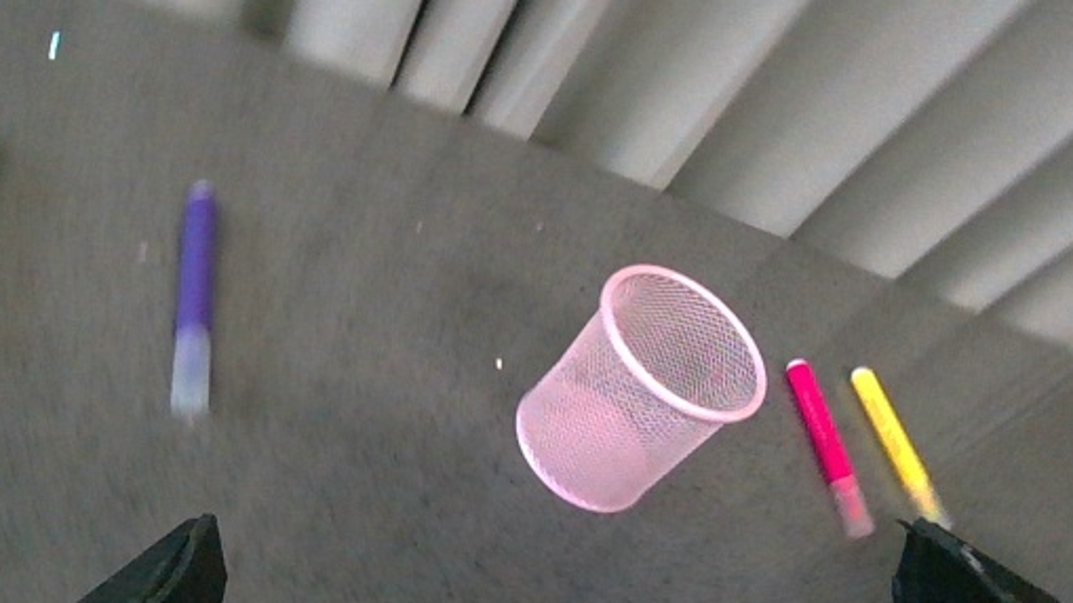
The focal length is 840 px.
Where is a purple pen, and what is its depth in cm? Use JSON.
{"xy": [197, 228], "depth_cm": 41.1}
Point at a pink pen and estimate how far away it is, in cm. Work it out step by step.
Position in the image: (829, 450)
Endpoints: (795, 359), (863, 536)
Size in pixels = √((863 − 795)² + (536 − 359)²) = 190 px
Real size ≈ 13.4 cm
Depth = focal length × real size ÷ size in pixels = 840 × 13.4 ÷ 190 = 59.2 cm
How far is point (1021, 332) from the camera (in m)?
0.858
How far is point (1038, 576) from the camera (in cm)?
60.2
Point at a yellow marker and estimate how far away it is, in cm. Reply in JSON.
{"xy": [867, 386], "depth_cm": 63.2}
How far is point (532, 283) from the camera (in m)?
0.530
